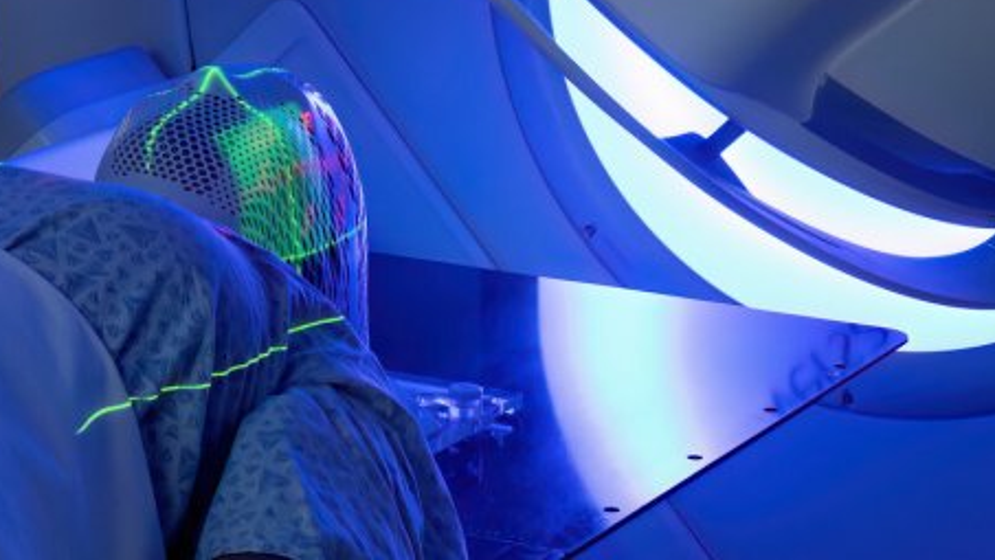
(1) Along the viewing direction, how far away is the mesh face mask (centimeters)? A rough figure will do.
Solution: The mesh face mask is at a depth of 252 cm.
